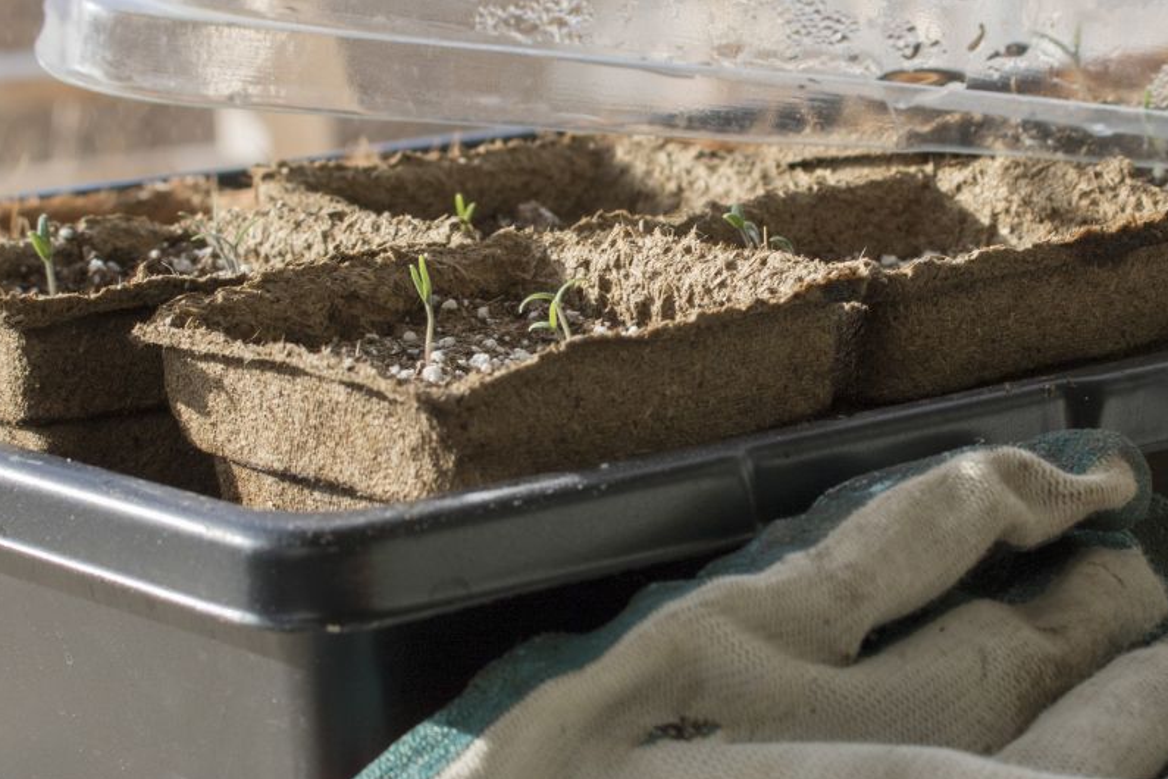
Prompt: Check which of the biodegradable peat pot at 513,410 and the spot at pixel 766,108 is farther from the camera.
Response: The spot at pixel 766,108

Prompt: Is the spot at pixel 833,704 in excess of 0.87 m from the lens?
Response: No

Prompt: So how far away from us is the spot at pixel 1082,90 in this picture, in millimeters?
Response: 628 mm

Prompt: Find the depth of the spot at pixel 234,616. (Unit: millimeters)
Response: 469 mm

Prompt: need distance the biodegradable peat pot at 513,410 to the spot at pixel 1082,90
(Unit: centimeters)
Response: 17.0 cm

